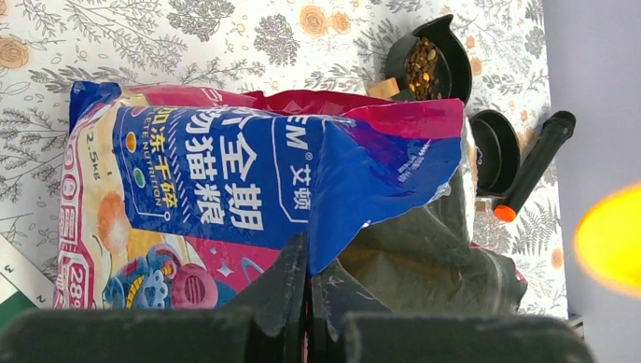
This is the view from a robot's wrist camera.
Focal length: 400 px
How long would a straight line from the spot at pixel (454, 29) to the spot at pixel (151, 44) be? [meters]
approximately 0.454m
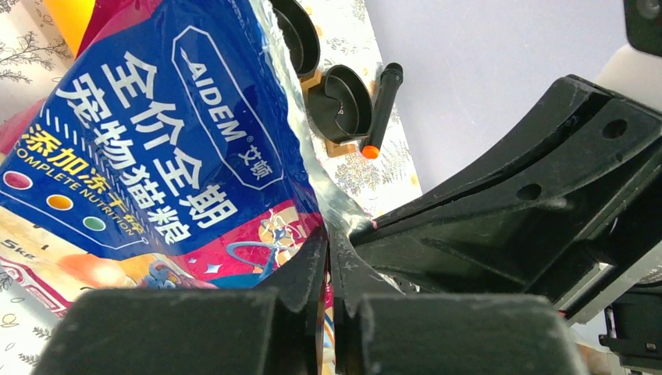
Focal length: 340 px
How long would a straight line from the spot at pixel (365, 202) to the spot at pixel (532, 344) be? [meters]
approximately 0.624m
